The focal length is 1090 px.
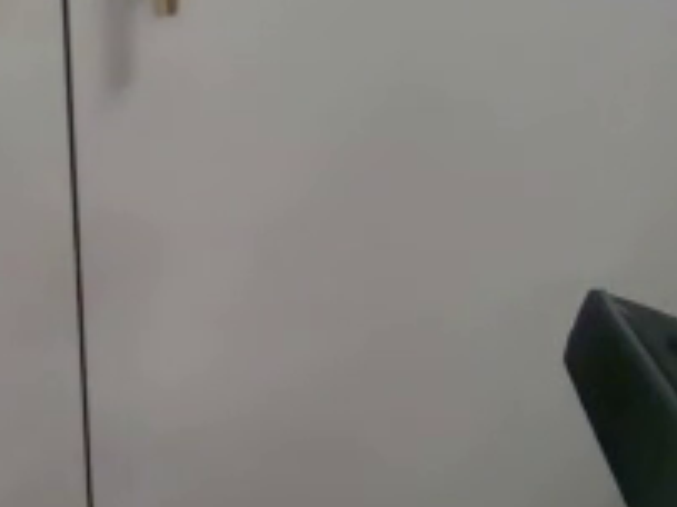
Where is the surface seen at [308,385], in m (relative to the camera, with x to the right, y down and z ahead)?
(-0.020, 0.076, 0.631)

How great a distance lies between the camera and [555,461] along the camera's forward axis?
715mm

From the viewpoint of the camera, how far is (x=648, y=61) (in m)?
0.556

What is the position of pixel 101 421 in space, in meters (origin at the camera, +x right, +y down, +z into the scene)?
(-0.138, 0.097, 0.612)

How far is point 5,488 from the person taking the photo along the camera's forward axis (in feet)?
2.059

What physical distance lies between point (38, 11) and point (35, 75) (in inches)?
1.17

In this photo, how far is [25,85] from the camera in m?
0.480

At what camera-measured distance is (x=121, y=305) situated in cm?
56.6

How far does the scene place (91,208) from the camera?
1.729ft

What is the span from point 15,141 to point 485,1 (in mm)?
218

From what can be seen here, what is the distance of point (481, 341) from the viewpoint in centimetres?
63.8

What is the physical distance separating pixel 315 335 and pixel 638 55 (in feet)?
0.679

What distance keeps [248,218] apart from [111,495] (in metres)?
0.216

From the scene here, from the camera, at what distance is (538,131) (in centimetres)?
56.3

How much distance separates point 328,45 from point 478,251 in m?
0.151

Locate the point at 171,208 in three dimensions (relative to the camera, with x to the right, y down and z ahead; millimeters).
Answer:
(-84, -23, 539)

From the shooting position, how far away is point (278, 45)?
502 millimetres

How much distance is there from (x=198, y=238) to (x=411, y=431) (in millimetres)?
201
